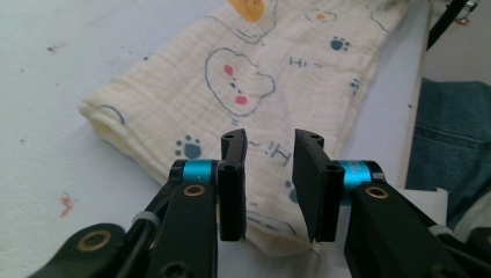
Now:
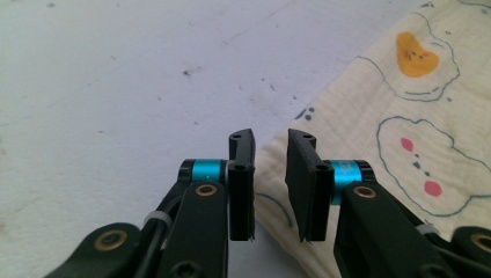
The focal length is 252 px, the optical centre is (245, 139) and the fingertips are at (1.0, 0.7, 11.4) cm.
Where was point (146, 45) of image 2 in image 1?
[10, 30]
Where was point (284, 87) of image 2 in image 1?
[140, 51]
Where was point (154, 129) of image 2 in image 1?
[15, 93]
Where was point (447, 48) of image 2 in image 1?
[273, 1]
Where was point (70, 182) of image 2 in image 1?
out of view
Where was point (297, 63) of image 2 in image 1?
[153, 32]
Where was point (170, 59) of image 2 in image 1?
[35, 39]
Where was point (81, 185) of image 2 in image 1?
out of view
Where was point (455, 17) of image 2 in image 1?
out of view
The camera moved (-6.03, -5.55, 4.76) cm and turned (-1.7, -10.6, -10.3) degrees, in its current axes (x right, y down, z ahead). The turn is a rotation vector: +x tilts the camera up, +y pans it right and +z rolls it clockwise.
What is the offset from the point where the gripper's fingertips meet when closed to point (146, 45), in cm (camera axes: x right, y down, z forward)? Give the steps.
Same point in image 1: (10, 30)
Lens distortion: small
Without the rotation = (10, 30) rotated by (1.7, 10.6, 10.3) degrees = (102, 4)
Disparity in x = 102 - 146 = -44 px
Pixels from centre = 102 - 245 = -143 px
Depth = (focal length × move right - pixels from centre × move ahead) / disparity = (252 × (-6.03) - (-143) × 4.76) / (-44) = (-1519.56 - (-680.68)) / (-44) = -838.88 / (-44) = 19.1 cm
Right of the camera = (x - centre x) × depth / focal length = (146 - 245) × 19.1 / 252 = -7.5 cm
Down from the camera = (y - centre y) × depth / focal length = (45 - 139) × 19.1 / 252 = -7.1 cm
Offset = (right, down, depth) - fingertips = (-7.5, -7.1, 19.1) - (1.0, 0.7, 11.4) = (-8.5, -7.8, 7.7) cm
Is that point where the fingertips would close? no
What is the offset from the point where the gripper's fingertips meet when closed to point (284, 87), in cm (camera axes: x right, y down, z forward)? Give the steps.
Same point in image 1: (140, 51)
Lens distortion: small
Without the rotation = (140, 51) rotated by (1.7, 10.6, 10.3) degrees = (207, 35)
Disparity in x = 207 - 284 = -77 px
Pixels from centre = 207 - 245 = -38 px
Depth = (focal length × move right - pixels from centre × move ahead) / disparity = (252 × (-6.03) - (-38) × 4.76) / (-77) = (-1519.56 - (-180.88)) / (-77) = -1338.68 / (-77) = 17.4 cm
Right of the camera = (x - centre x) × depth / focal length = (284 - 245) × 17.4 / 252 = 2.7 cm
Down from the camera = (y - centre y) × depth / focal length = (87 - 139) × 17.4 / 252 = -3.6 cm
Offset = (right, down, depth) - fingertips = (2.7, -3.6, 17.4) - (1.0, 0.7, 11.4) = (1.7, -4.3, 6.0) cm
Is that point where the fingertips would close? no
